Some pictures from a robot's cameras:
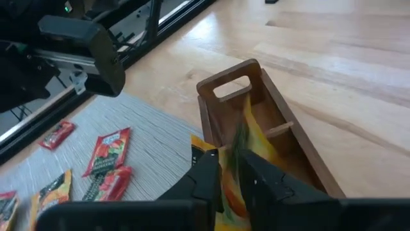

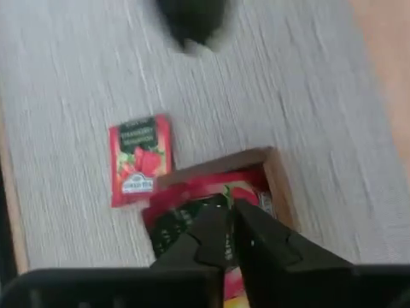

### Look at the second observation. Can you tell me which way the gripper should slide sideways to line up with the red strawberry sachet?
left

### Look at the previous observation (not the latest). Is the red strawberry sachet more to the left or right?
left

